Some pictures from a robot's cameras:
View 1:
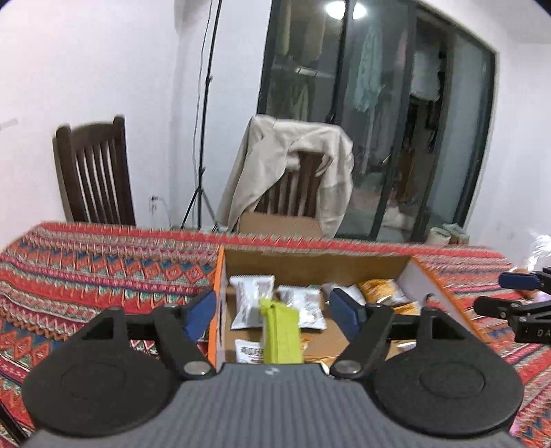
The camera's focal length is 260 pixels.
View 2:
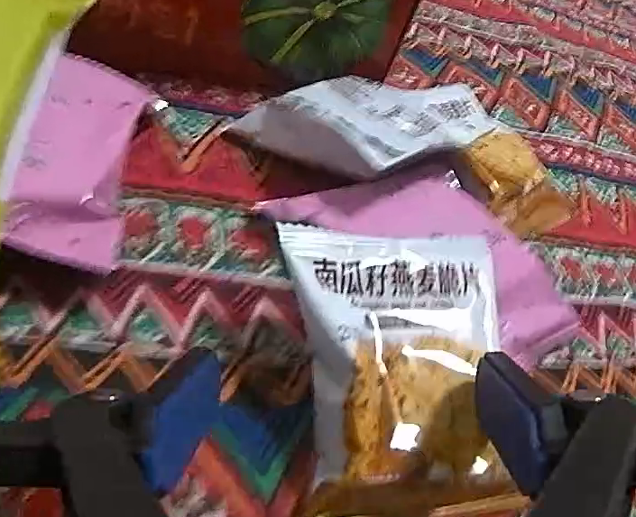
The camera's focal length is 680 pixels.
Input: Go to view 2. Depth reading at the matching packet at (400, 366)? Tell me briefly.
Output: Approximately 14.5 centimeters.
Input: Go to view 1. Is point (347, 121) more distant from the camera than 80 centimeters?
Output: Yes.
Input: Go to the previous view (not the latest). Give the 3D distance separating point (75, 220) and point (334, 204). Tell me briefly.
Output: Around 103.5 centimeters, point to point.
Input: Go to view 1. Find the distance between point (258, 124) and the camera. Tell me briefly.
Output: Roughly 102.6 centimeters from the viewpoint.
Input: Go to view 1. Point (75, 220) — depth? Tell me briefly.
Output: The camera is 56.6 centimeters from point (75, 220).
